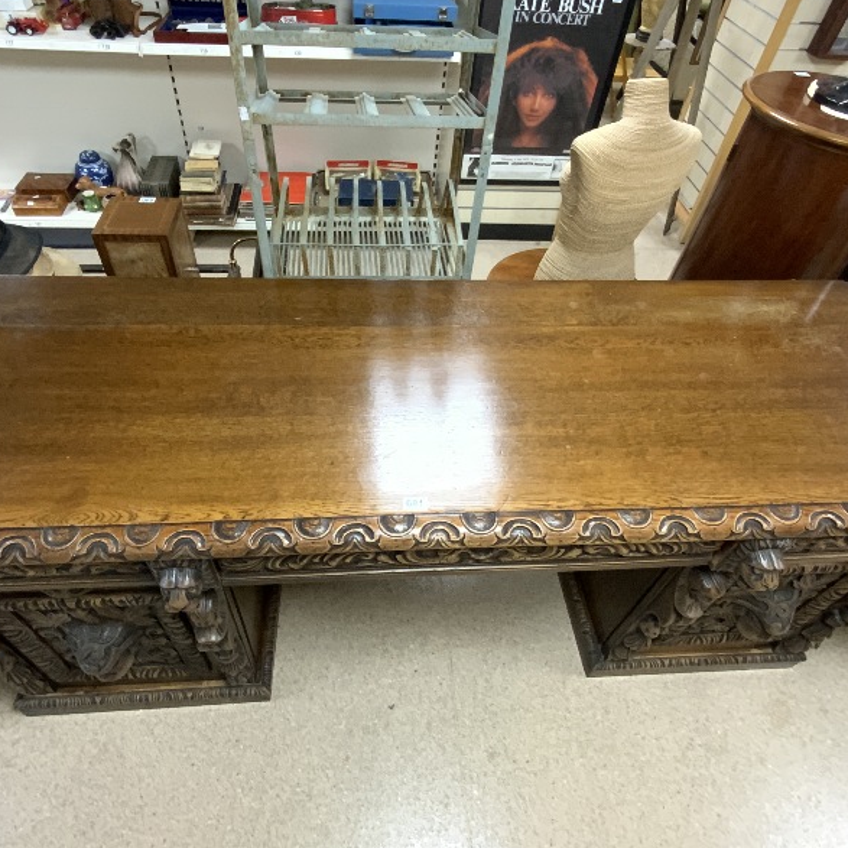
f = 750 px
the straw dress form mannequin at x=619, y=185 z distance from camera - 6 ft
